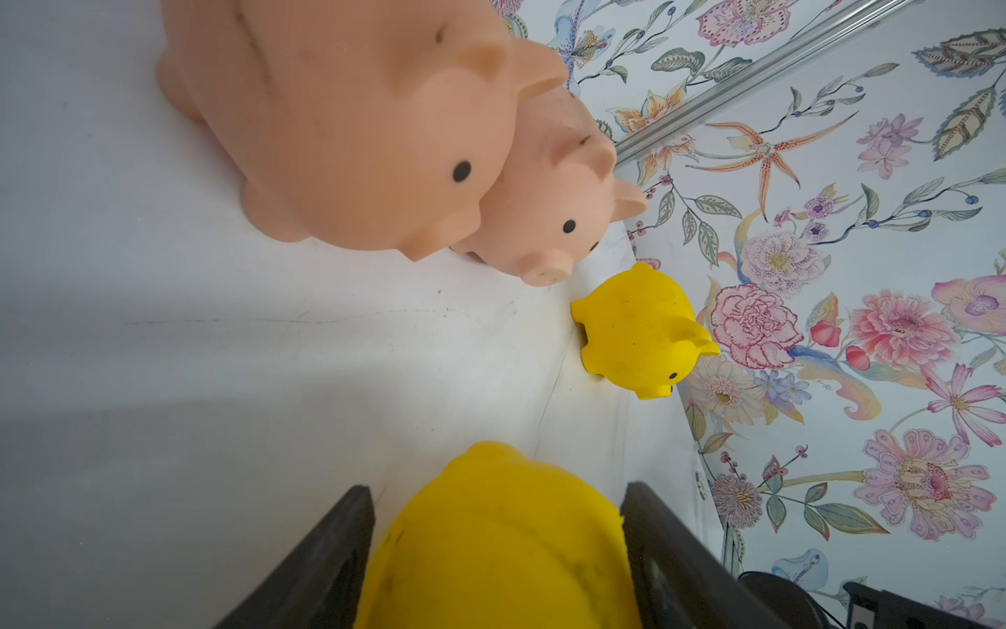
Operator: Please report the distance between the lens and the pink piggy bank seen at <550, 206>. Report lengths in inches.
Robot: Its depth is about 7.2 inches.
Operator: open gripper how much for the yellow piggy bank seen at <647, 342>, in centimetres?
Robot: I'd put it at 10.8 centimetres.
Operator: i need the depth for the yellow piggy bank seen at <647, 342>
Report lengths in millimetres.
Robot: Somewhere near 302 millimetres.
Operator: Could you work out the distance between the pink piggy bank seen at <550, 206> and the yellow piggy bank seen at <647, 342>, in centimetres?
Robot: Close to 17.5 centimetres.
